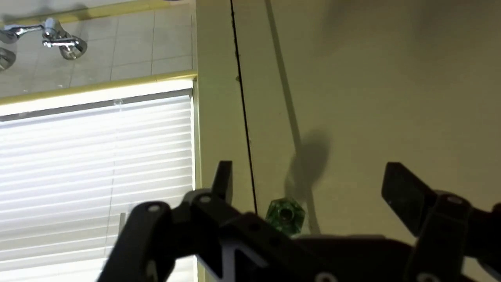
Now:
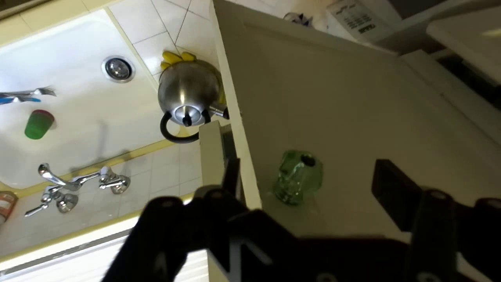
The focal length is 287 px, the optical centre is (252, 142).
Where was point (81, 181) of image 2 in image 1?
[17, 31]
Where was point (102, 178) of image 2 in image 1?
[47, 32]
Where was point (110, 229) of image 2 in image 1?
[60, 101]
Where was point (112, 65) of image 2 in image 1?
out of view
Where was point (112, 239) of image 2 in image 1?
[61, 112]
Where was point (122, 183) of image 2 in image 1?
[75, 45]
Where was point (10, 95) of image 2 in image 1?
out of view
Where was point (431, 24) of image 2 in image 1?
out of view
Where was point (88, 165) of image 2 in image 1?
[29, 16]
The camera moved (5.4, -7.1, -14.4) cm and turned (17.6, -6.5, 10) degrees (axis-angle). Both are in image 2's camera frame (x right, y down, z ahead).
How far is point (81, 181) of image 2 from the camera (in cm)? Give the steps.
Match in image 1: (17, 31)
Lens distortion: small
Corrected for the turn = (17, 31) rotated by (-17.6, 6.5, -10) degrees = (69, 163)
Parallax in y = 163 - 181 = -18 px
Pixels from centre = 163 - 142 = 21 px
Depth = (focal length × move down - pixels from centre × move ahead) / parallax = (287 × (-7.1) - 21 × (-14.4)) / (-18) = (-2037.7 - (-302.4)) / (-18) = -1735.3 / (-18) = 96.4 cm
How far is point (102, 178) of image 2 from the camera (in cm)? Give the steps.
Match in image 1: (47, 32)
Lens distortion: small
Corrected for the turn = (47, 32) rotated by (-17.6, 6.5, -10) degrees = (94, 159)
Parallax in y = 159 - 178 = -19 px
Pixels from centre = 159 - 142 = 17 px
Depth = (focal length × move down - pixels from centre × move ahead) / parallax = (287 × (-7.1) - 17 × (-14.4)) / (-19) = (-2037.7 - (-244.8)) / (-19) = -1792.9 / (-19) = 94.4 cm
